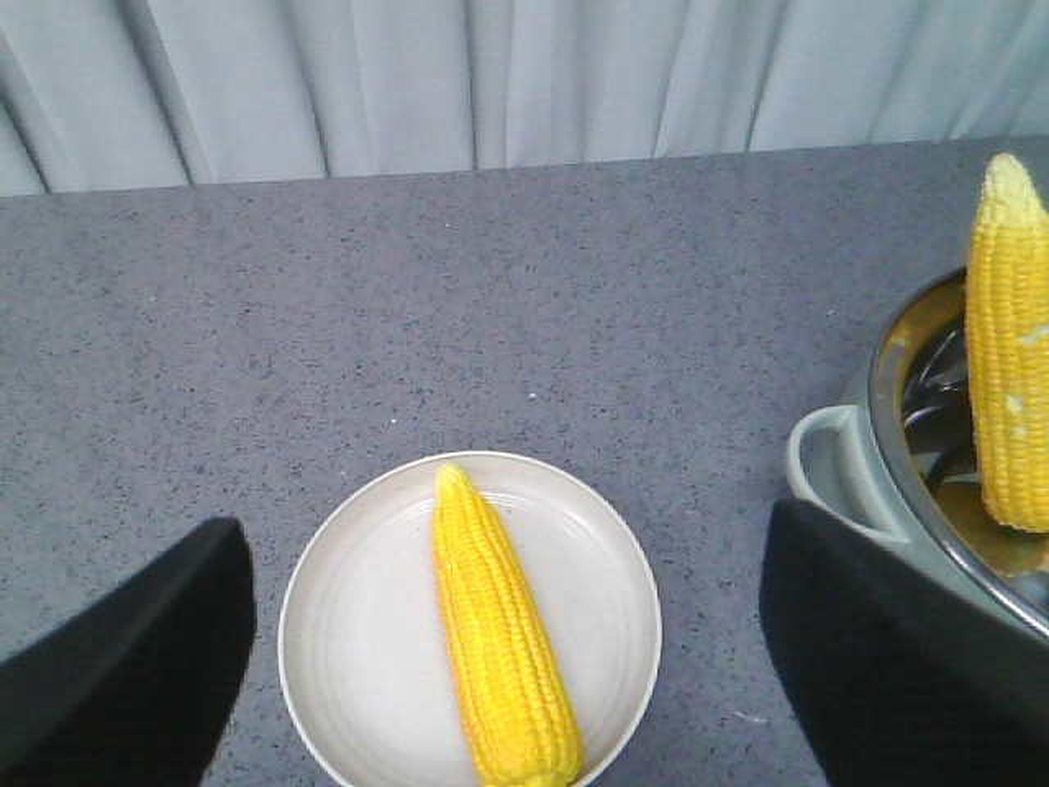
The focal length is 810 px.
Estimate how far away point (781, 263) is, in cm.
62.4
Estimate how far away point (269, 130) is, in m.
0.672
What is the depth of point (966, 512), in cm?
43.3
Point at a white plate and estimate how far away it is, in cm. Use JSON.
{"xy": [366, 679], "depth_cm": 41.7}
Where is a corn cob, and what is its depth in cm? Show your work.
Position in the image: (515, 709)
Edges: (446, 642), (538, 615)
Apparent span = sqrt((538 - 446)^2 + (642 - 615)^2) = 96 px
Actual span: about 4.6 cm
Distance from the camera = focal length * actual span / apparent span = 810 * 4.6 / 96 = 38.8 cm
